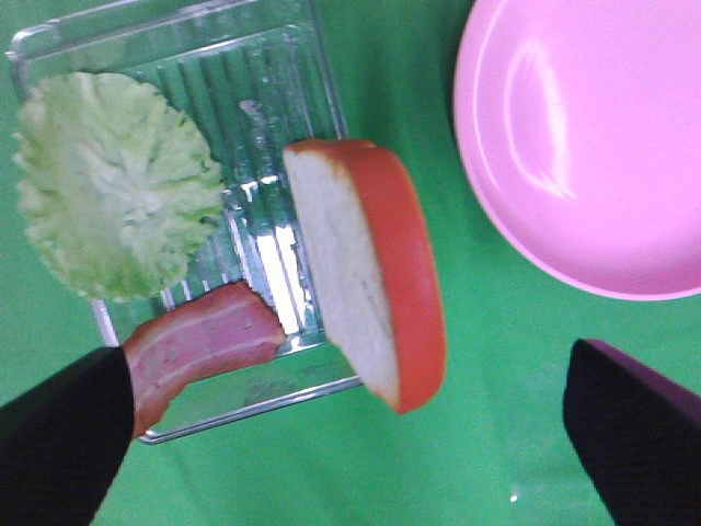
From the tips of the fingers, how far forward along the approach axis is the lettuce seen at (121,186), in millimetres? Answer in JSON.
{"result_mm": 171}
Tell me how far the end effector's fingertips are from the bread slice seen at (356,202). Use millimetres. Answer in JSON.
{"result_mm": 68}
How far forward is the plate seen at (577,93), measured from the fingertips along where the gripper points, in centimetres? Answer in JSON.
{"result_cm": 20}
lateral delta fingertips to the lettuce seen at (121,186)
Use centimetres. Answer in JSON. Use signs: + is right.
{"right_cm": -11}
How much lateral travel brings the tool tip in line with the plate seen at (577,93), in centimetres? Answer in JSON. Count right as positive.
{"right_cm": 13}
